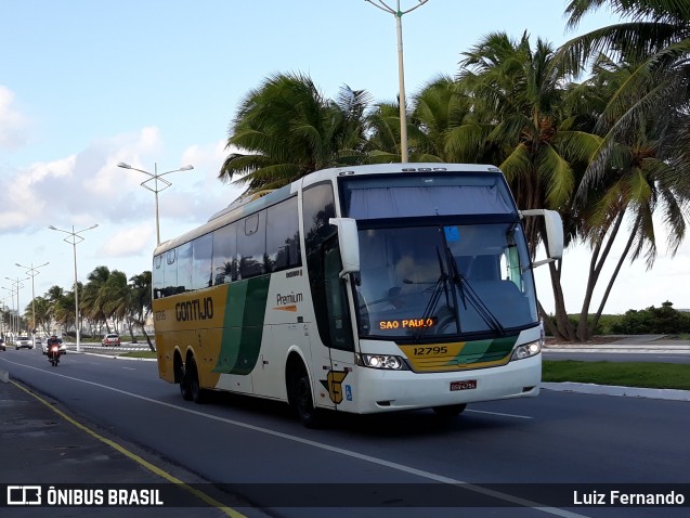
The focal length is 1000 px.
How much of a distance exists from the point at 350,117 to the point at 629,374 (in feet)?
64.5

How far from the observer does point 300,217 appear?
14.6 meters

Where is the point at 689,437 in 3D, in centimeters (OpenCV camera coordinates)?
(410, 212, 1185)

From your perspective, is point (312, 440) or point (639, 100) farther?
point (639, 100)

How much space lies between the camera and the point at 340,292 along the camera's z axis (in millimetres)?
13000

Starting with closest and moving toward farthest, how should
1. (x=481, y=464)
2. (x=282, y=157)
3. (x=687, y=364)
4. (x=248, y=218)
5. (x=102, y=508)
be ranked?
(x=102, y=508), (x=481, y=464), (x=248, y=218), (x=687, y=364), (x=282, y=157)

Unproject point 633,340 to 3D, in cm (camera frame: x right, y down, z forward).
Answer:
(1174, 333, 4062)

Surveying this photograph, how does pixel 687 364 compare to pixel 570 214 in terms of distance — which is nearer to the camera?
pixel 687 364

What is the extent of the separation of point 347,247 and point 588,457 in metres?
3.67

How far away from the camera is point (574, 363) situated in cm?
2400

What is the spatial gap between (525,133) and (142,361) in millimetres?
24828

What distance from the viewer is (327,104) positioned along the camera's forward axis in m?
36.6

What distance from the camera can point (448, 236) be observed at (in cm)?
1297

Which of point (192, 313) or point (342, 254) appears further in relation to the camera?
point (192, 313)

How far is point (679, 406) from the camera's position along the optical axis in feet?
50.6

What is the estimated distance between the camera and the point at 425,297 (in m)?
12.6

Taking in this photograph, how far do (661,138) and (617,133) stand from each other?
124 centimetres

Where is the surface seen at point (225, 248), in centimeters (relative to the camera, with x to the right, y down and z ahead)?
(-226, -20, 1894)

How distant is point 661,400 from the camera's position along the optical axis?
16.6 m

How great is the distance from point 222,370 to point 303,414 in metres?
4.67

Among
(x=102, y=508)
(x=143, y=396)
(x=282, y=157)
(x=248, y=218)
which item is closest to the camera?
(x=102, y=508)

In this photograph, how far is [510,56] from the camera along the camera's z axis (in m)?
37.9

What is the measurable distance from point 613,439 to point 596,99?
2878cm
